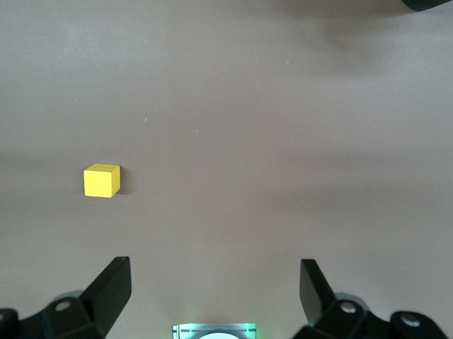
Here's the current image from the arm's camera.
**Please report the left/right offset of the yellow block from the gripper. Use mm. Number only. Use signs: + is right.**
-231

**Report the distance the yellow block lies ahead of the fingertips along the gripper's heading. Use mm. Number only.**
361

